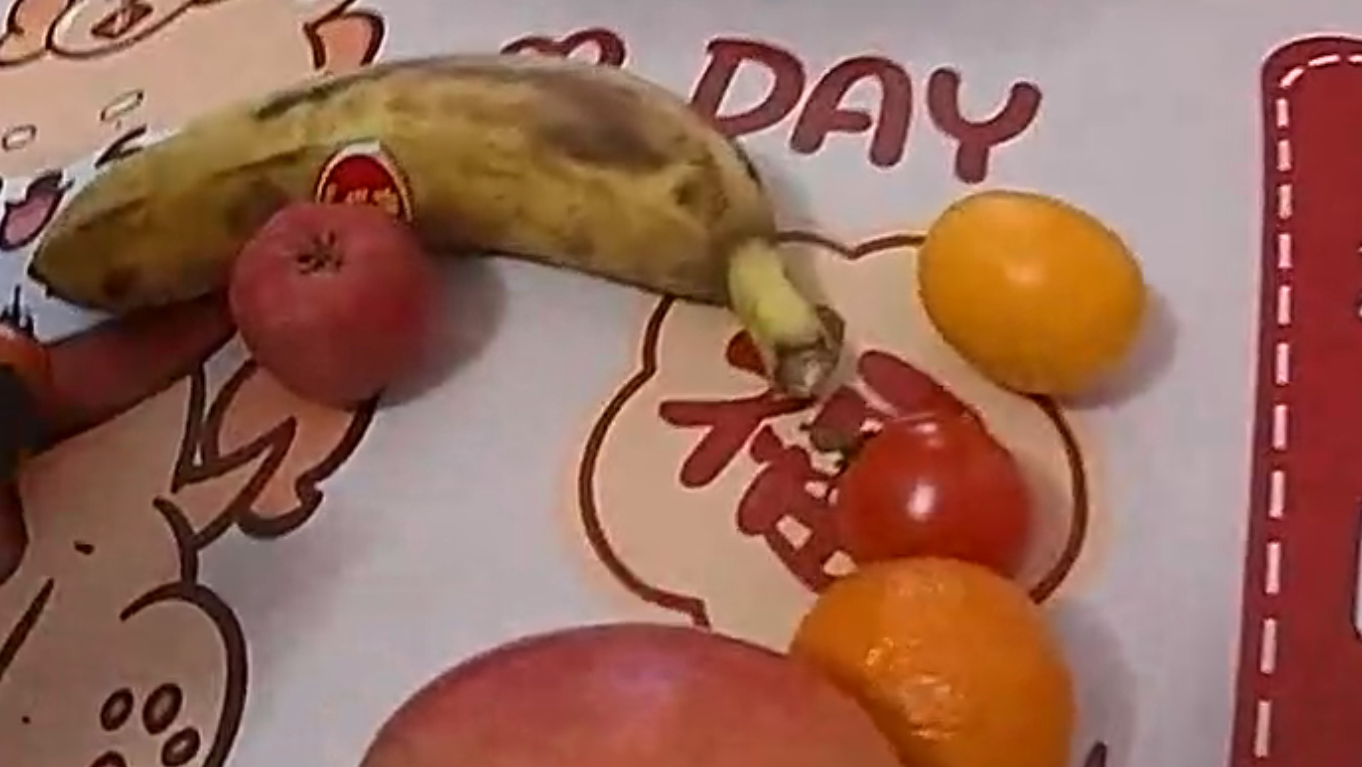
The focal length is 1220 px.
Starting at the apple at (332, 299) in the picture, which horizontal direction leads away from the small orange at (1027, 281), right or left?
left
If a line-scan sensor read this frame column by column starting from the left edge, which would it capture first, the small orange at (1027, 281) or the apple?
the apple
